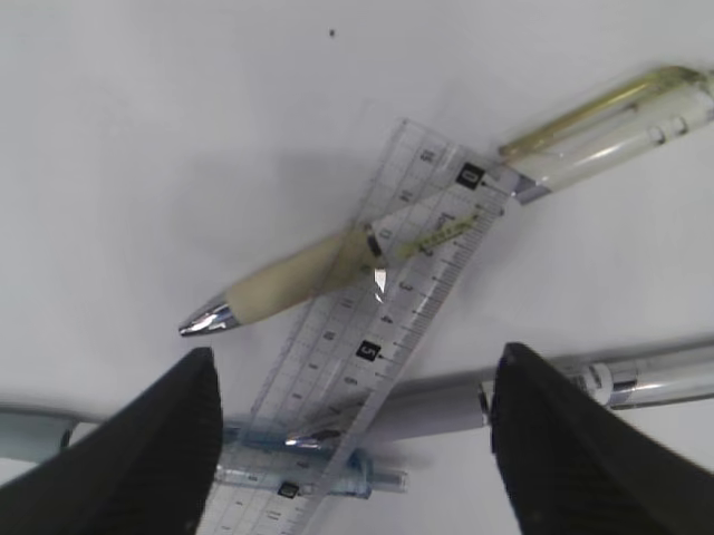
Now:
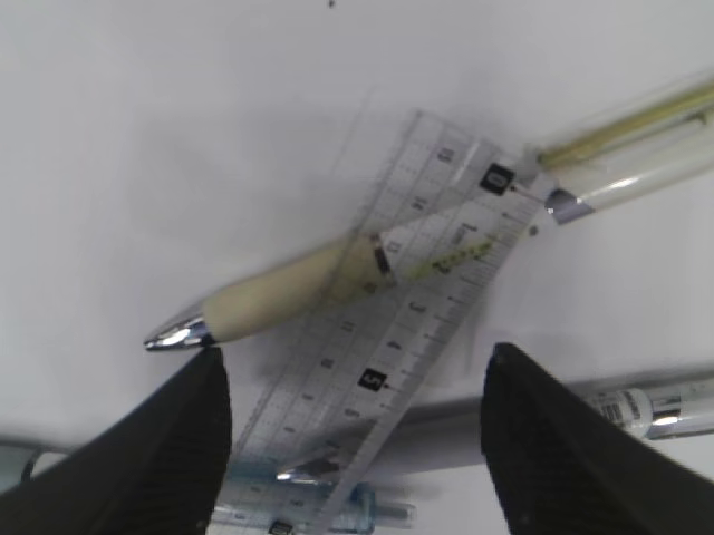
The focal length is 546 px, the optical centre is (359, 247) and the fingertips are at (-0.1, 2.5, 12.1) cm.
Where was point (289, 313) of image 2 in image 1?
[298, 296]
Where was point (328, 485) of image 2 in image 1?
[330, 449]
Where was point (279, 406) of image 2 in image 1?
[288, 374]
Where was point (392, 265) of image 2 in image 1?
[383, 250]
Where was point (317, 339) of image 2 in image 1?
[321, 315]
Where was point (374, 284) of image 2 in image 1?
[369, 266]
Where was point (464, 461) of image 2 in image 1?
[454, 428]
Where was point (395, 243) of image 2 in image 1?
[386, 230]
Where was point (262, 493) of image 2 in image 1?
[273, 456]
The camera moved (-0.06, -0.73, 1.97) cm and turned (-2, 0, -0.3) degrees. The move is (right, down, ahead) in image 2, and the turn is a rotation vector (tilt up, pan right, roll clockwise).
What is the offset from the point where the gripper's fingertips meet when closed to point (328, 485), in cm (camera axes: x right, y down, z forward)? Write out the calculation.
Match in image 1: (330, 449)
Lens distortion: small
With the camera's turn undone = (330, 449) rotated by (2, 0, 0.3) degrees = (329, 427)
Parallax in y = 427 - 485 = -58 px
Pixels from centre = 427 - 247 = 180 px
Depth = (focal length * move down - pixels from centre * move ahead) / parallax = (546 * (-0.73) - 180 * 1.97) / (-58) = (-398.58 - 354.6) / (-58) = -753.18 / (-58) = 13.0 cm
Right of the camera = (x - centre x) * depth / focal length = (328 - 359) * 13.0 / 546 = -0.7 cm
Down from the camera = (y - centre y) * depth / focal length = (485 - 247) * 13.0 / 546 = 5.7 cm
From the fingertips = (right, down, depth) - fingertips = (-0.7, 5.7, 13.0) - (-0.1, 2.5, 12.1) = (-0.6, 3.2, 0.9) cm
Between the fingers? no
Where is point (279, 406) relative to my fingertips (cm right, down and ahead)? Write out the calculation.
Match in image 1: (288, 374)
Lens distortion: small
With the camera's turn undone = (288, 374) rotated by (2, 0, 0.3) degrees = (288, 354)
Parallax in y = 354 - 406 = -52 px
Pixels from centre = 354 - 247 = 107 px
Depth = (focal length * move down - pixels from centre * move ahead) / parallax = (546 * (-0.73) - 107 * 1.97) / (-52) = (-398.58 - 210.79) / (-52) = -609.37 / (-52) = 11.7 cm
Right of the camera = (x - centre x) * depth / focal length = (279 - 359) * 11.7 / 546 = -1.7 cm
Down from the camera = (y - centre y) * depth / focal length = (406 - 247) * 11.7 / 546 = 3.4 cm
From the fingertips = (right, down, depth) - fingertips = (-1.7, 3.4, 11.7) - (-0.1, 2.5, 12.1) = (-1.6, 0.9, -0.4) cm
Between the fingers? yes
